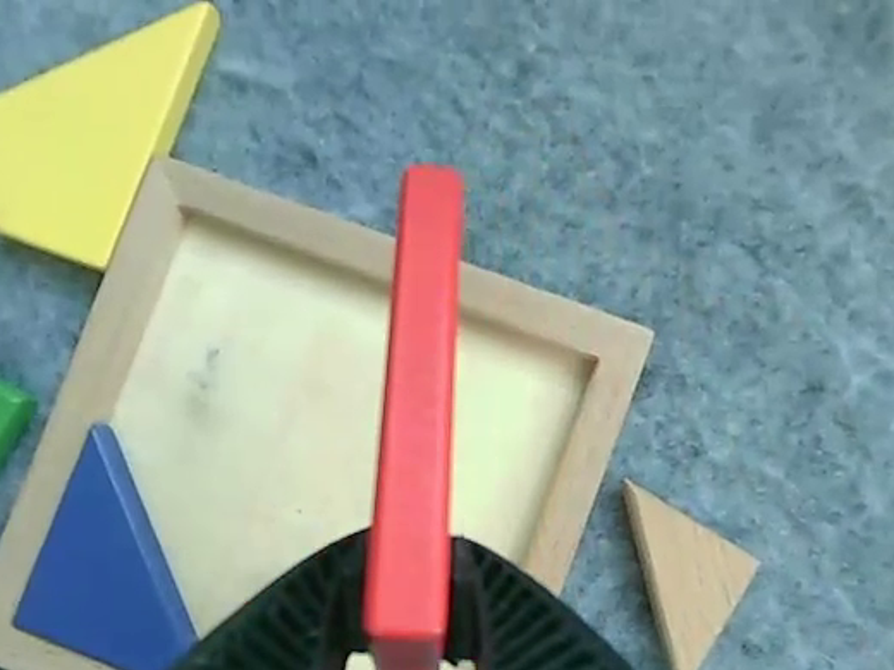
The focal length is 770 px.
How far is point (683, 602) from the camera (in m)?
0.166
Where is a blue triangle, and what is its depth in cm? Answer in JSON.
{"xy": [102, 596], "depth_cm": 16.8}
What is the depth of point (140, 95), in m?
0.179
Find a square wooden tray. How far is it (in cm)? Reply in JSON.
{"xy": [232, 349], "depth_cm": 18.0}
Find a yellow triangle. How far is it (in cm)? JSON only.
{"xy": [42, 164], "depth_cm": 17.8}
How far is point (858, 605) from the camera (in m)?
0.173
